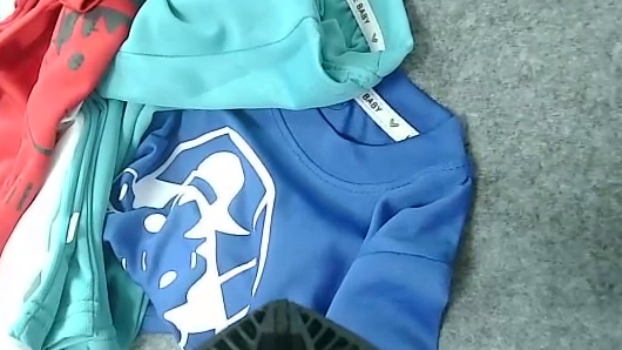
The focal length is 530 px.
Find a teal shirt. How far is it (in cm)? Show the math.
Pixel: (264, 33)
Edge pixels: (133, 25), (408, 25)
Span in pixels = 408 - 133 = 275 px
Physical span ≈ 14.0 cm
Distance from the camera = focal length · physical span / span in pixels = 530 · 14.0 / 275 = 27.0 cm
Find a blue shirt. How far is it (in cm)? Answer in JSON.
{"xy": [329, 209], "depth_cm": 26.3}
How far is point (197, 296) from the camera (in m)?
0.26
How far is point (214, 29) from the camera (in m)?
0.27
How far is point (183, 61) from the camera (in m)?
0.28
